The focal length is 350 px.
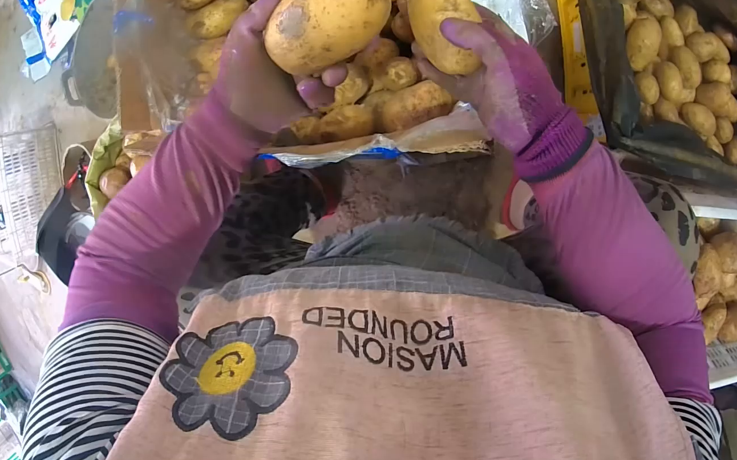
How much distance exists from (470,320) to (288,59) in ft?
0.703

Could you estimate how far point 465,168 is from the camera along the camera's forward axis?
0.686m

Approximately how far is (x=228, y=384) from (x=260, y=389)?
1.5cm

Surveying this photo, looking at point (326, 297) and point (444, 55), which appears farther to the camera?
point (444, 55)

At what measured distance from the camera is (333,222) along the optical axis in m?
0.764

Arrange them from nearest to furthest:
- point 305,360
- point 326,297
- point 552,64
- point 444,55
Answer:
point 305,360 → point 326,297 → point 444,55 → point 552,64

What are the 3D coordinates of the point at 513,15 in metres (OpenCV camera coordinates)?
(0.155, -0.217, 0.285)

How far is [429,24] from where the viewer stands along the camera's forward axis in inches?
9.28

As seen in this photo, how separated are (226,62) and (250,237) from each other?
10.00 inches

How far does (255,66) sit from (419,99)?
22.2cm

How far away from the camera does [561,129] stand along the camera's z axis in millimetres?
216

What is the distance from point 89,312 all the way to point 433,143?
1.071 feet

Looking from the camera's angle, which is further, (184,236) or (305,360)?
(184,236)

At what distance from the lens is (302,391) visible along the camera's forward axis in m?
0.134

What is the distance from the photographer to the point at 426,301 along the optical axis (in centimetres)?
19.3

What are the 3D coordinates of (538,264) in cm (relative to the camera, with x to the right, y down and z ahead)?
(19.5, 3.6, 36.5)

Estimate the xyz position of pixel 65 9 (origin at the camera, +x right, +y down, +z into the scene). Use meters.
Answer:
(-0.905, -0.736, 0.615)

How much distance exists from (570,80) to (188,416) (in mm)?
736

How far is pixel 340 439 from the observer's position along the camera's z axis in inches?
4.85

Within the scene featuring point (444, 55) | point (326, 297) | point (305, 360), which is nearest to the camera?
point (305, 360)

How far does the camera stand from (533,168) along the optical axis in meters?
0.242

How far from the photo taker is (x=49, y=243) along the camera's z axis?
69.3cm

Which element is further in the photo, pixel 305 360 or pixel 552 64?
pixel 552 64
